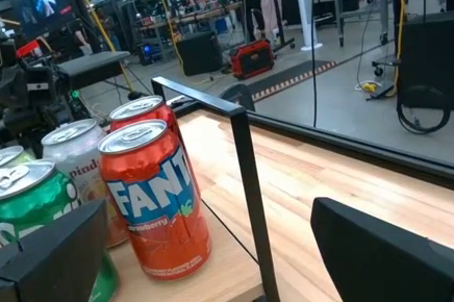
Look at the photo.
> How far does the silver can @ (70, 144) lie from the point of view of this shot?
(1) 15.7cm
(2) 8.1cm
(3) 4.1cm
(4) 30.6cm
4
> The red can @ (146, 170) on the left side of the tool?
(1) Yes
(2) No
1
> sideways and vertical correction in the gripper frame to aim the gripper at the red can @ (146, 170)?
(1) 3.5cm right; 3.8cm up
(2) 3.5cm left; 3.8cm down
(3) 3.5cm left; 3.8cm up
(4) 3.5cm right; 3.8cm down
2
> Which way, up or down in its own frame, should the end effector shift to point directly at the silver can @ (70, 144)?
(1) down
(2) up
1
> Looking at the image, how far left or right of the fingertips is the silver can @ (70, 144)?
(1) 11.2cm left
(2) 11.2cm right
1
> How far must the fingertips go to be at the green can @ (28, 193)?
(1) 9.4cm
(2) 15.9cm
2
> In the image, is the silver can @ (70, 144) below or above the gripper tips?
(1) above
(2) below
1
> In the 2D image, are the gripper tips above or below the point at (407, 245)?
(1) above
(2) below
1
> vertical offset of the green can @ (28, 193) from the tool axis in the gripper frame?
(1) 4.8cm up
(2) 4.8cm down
2
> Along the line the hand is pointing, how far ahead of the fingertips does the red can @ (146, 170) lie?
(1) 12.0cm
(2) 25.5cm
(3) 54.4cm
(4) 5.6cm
1
